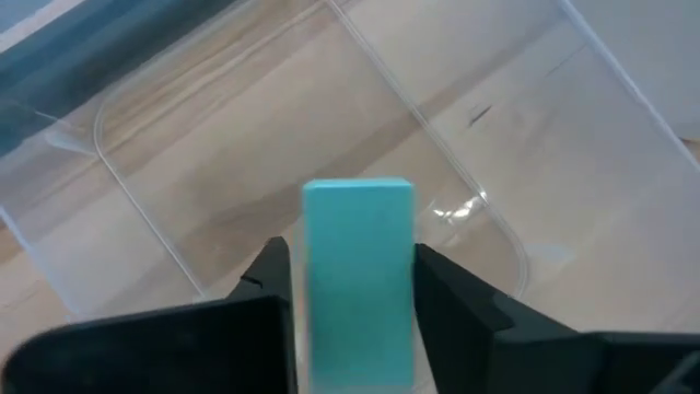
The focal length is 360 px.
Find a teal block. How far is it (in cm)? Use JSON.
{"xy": [358, 209], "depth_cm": 9.5}
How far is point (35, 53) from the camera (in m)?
0.12
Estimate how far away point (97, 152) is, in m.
0.15
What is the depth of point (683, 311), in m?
0.16
